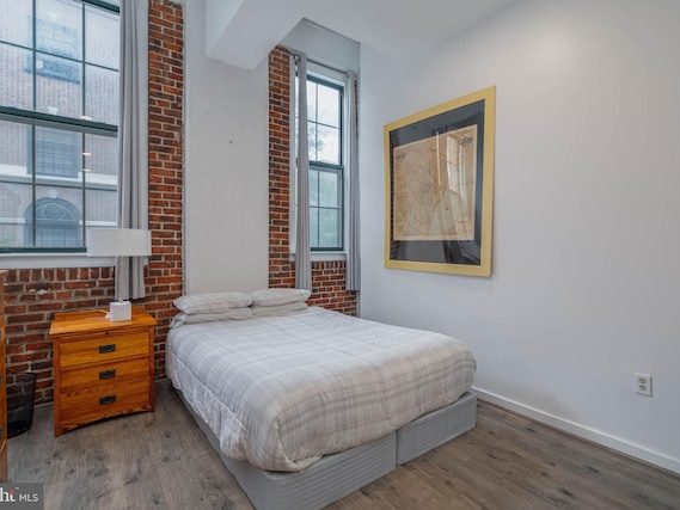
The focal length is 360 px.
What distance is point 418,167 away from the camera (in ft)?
10.7

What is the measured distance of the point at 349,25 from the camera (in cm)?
276

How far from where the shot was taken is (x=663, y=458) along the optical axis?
1.90m

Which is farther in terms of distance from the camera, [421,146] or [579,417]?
[421,146]

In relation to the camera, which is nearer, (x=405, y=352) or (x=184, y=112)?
(x=405, y=352)

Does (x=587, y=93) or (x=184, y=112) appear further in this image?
(x=184, y=112)

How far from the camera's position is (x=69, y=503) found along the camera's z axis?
1614mm

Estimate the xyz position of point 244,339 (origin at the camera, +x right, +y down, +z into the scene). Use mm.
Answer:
(-606, 537, 2310)

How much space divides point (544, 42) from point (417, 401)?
241cm

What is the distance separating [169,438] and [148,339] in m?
0.66

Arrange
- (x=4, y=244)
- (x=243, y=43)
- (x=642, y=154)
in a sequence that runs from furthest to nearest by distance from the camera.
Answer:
(x=243, y=43) → (x=4, y=244) → (x=642, y=154)

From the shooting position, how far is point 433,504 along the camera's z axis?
5.39ft

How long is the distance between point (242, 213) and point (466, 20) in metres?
2.42

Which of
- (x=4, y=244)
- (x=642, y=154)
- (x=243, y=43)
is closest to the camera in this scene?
(x=642, y=154)

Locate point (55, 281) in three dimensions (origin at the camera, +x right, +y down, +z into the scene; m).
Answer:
(-2.02, 0.19, 2.59)

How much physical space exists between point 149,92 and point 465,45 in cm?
254

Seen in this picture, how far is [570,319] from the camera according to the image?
7.50 feet

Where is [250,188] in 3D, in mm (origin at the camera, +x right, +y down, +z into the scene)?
(-845, -631, 3433)

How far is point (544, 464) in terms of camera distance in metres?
1.94

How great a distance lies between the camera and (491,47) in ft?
8.75

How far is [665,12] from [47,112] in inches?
153

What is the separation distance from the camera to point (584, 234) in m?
2.21

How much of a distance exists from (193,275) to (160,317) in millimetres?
422
